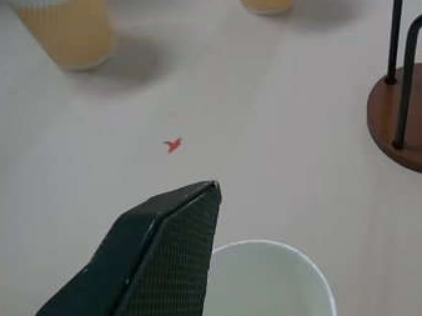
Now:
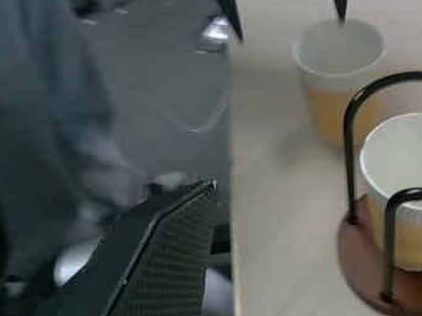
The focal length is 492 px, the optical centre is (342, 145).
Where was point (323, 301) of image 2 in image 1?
[79, 211]
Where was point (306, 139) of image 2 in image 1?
[45, 71]
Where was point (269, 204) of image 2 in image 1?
[9, 140]
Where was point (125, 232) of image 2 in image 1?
on the gripper
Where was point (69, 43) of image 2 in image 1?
out of view
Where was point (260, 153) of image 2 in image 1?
out of view
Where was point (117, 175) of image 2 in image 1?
out of view
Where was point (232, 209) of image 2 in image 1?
out of view
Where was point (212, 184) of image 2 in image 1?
on the gripper
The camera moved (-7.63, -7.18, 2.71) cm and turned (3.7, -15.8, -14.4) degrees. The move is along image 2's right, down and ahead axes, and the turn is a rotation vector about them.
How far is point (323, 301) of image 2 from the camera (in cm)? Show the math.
Same point in image 1: (79, 211)
Lens distortion: small
With the camera's turn undone = (79, 211) rotated by (-3.7, 15.8, 14.4) degrees = (221, 190)
Shift in y = 190 - 301 = -111 px
Pixels from centre = 190 - 145 = 45 px
Depth = (focal length · move down - pixels from centre · move ahead) / shift = (492 · (-7.18) - 45 · 2.71) / (-111) = (-3532.56 - 121.95) / (-111) = -3654.51 / (-111) = 32.9 cm
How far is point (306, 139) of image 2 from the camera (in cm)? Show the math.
Same point in image 1: (45, 71)
Lens distortion: too large to triangulate
Depth by eye ≈ 42.4 cm
